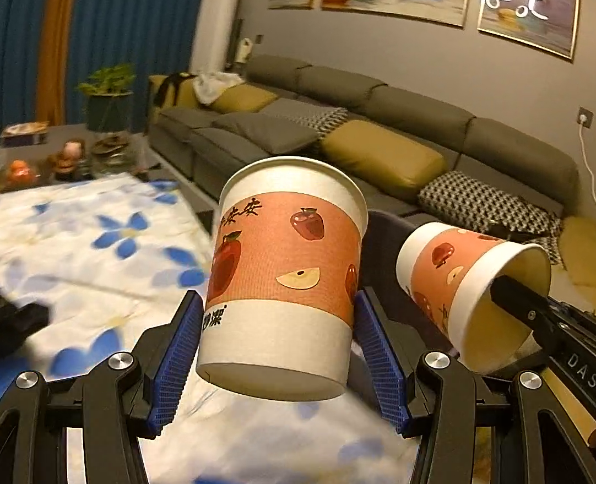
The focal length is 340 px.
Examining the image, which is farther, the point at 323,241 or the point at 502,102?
the point at 502,102

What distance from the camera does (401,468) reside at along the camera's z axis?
0.21 m

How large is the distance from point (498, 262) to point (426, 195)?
56.26 inches

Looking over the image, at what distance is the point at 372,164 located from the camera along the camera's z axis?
1624 mm

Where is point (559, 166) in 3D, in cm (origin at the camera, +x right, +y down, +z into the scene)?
(128.5, -33.1, 124.1)

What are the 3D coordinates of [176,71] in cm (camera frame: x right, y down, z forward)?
(-120.5, -169.2, 288.4)

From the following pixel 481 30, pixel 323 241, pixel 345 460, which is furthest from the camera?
pixel 481 30

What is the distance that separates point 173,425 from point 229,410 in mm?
46

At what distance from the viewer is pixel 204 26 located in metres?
2.64

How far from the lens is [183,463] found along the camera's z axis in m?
0.18

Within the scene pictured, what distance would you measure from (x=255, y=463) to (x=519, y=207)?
55.67 inches

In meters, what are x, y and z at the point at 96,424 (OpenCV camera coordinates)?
(-0.039, 0.037, 0.051)

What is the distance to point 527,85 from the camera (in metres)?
1.36

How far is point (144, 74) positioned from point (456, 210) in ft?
9.64

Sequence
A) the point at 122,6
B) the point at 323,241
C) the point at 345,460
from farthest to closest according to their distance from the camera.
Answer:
the point at 122,6
the point at 345,460
the point at 323,241

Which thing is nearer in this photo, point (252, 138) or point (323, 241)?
point (323, 241)

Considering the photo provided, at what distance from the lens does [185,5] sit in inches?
100.31

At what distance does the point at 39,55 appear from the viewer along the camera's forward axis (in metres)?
1.89

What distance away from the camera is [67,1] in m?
1.78

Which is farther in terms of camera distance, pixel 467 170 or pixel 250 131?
pixel 250 131

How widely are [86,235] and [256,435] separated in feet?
1.05

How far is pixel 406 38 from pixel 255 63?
1371 mm

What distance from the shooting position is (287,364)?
0.294 feet
